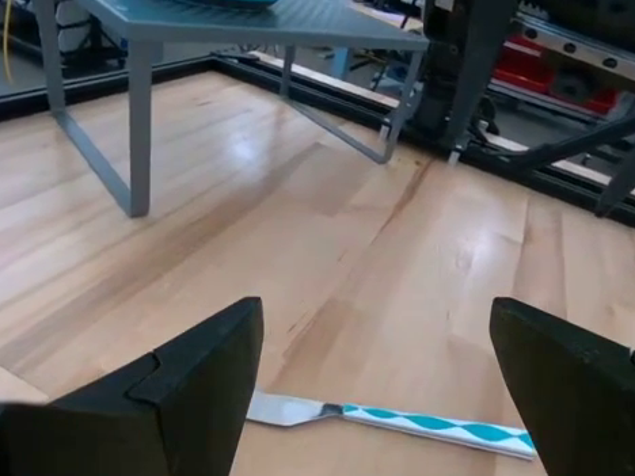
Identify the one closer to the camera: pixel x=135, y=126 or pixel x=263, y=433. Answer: Pixel x=263, y=433.
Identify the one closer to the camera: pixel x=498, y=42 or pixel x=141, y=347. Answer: Pixel x=498, y=42.
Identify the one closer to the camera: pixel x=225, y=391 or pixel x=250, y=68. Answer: Pixel x=225, y=391.
